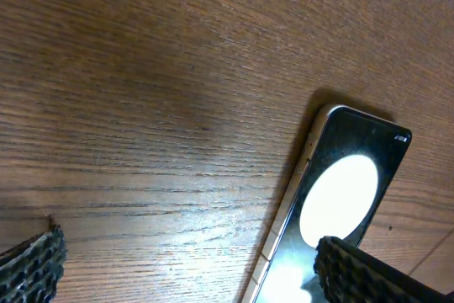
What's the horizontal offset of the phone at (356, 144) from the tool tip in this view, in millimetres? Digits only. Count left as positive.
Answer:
-80
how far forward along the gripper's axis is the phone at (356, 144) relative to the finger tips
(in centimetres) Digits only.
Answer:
5.0
